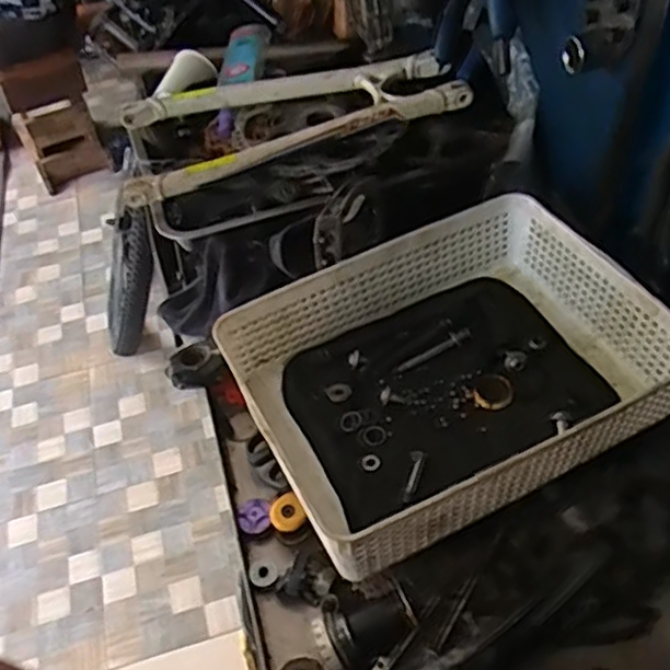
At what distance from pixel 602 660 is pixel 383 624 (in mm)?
165

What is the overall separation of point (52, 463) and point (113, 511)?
22.7cm

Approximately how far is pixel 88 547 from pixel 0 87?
1.527m

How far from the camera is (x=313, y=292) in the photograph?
649 millimetres

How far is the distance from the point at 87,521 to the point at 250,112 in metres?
1.122

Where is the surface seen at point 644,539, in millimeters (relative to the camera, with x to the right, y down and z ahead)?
(219, 145, 507)

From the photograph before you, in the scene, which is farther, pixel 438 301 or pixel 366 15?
pixel 366 15

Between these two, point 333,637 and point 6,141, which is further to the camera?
point 6,141

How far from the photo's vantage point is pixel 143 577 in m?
1.501

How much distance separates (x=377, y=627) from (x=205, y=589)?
1036mm

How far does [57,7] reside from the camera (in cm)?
215.4

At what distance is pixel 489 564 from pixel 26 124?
83.57 inches

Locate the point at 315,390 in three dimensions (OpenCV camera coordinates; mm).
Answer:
(-17, 50, 642)

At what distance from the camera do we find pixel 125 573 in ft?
4.954

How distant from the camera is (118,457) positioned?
5.591ft

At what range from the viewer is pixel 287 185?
2.470ft

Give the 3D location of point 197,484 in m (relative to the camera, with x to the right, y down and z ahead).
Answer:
(-0.313, 0.340, 1.628)

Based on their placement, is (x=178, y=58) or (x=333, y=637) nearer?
(x=333, y=637)

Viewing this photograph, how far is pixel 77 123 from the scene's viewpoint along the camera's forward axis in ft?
7.347

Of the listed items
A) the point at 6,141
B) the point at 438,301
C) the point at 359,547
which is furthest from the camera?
the point at 6,141

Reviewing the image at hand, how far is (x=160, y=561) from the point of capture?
1518 millimetres

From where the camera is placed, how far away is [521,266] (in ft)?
2.362

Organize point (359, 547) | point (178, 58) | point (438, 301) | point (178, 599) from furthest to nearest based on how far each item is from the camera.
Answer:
1. point (178, 599)
2. point (178, 58)
3. point (438, 301)
4. point (359, 547)
